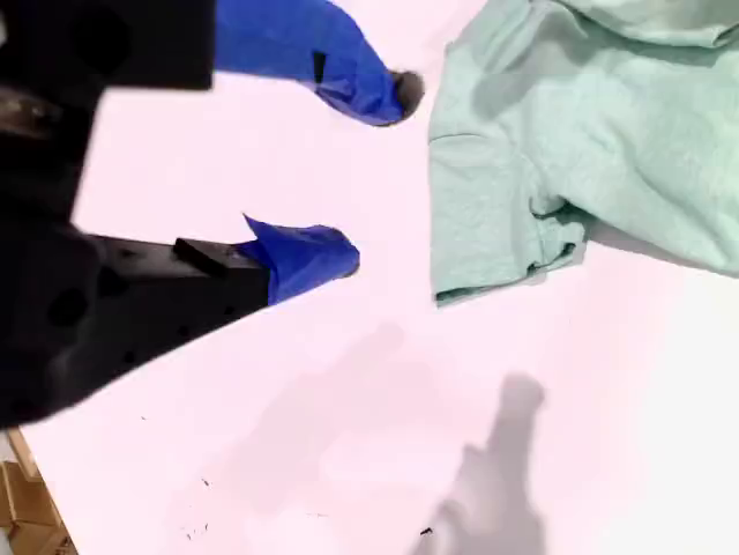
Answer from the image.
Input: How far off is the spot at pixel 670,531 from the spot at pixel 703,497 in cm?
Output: 1.2 cm
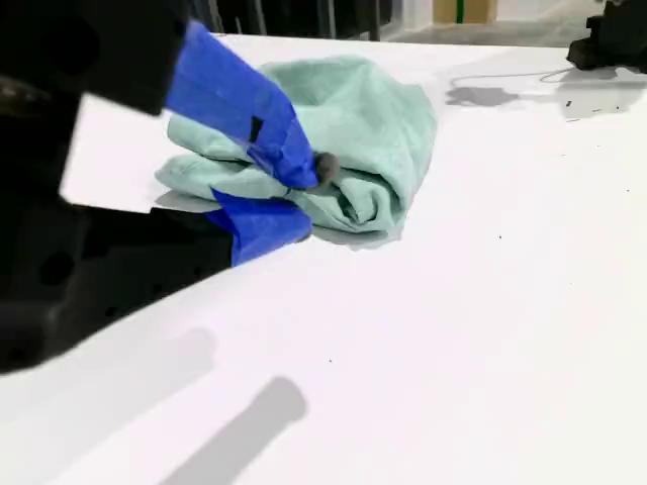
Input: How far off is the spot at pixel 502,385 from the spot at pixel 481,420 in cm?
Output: 1.3 cm
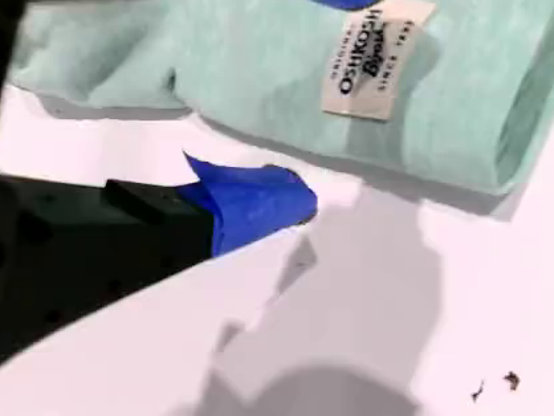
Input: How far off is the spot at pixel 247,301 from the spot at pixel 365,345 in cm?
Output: 3.4 cm
